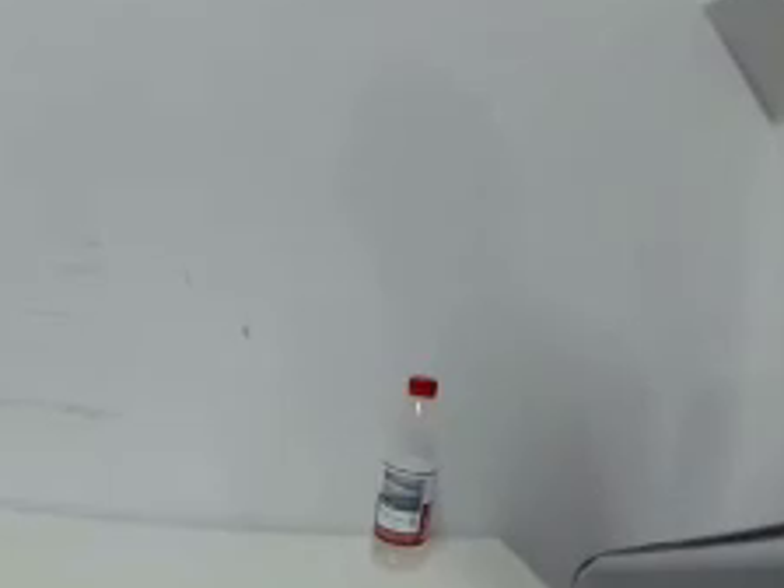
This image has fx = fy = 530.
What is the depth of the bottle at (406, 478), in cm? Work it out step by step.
Actual size ≈ 20.1 cm
Endpoints: (402, 548), (414, 377)
Size in pixels = sqrt((414 - 402)^2 + (548 - 377)^2) = 171 px
Distance = focal length * actual size / size in pixels = 530 * 20.1 / 171 = 62.3 cm
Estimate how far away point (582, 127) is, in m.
0.70
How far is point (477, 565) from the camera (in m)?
0.64
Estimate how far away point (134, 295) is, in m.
0.64
